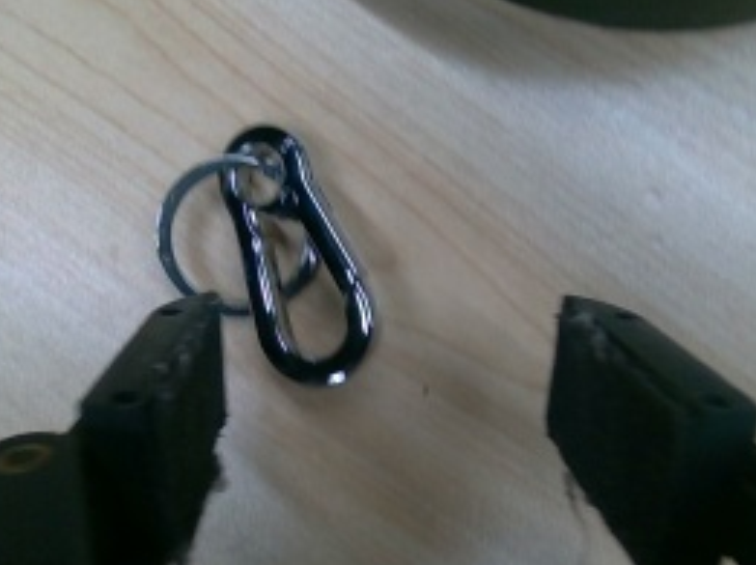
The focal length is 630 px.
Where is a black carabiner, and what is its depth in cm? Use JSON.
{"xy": [299, 204], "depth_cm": 11.8}
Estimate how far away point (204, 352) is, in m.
0.088
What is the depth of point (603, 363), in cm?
8.4
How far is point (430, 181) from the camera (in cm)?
11.9
